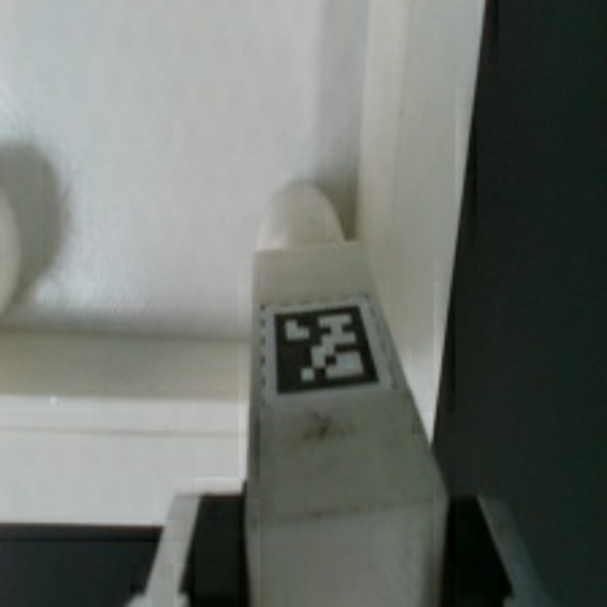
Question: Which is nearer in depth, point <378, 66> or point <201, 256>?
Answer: point <378, 66>

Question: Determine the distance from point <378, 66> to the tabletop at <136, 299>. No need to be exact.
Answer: 10 cm

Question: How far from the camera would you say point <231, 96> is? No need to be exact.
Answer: 14 cm

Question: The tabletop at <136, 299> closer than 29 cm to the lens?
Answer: yes

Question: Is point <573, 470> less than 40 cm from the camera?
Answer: yes

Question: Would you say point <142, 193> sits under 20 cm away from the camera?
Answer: yes

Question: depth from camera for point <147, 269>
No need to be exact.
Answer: 15 cm

